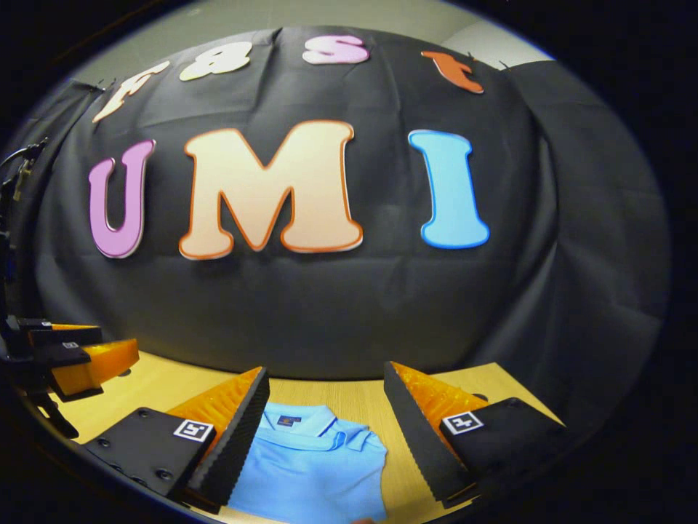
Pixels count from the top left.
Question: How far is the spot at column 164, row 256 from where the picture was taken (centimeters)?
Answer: 36.8 centimeters.

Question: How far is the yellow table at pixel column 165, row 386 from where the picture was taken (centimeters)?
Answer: 32.6 centimeters.

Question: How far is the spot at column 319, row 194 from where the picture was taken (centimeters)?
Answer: 40.2 centimeters.

